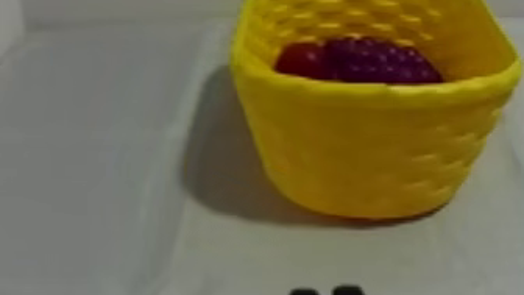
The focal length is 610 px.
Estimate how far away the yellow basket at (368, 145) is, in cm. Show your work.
Actual size ≈ 17.5 cm
Edges: (237, 89), (512, 89)
Size in the image = 512 - 237 = 275 px
Depth = focal length × actual size / size in the image = 610 × 17.5 / 275 = 38.8 cm
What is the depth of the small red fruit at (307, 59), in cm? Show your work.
Actual size ≈ 4.3 cm
Edges: (280, 55), (327, 63)
Size in the image = √((327 - 280)² + (63 - 55)²) = 48 px
Depth = focal length × actual size / size in the image = 610 × 4.3 / 48 = 54.6 cm
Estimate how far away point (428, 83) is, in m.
0.496
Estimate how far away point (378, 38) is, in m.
0.564
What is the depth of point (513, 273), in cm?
38.3
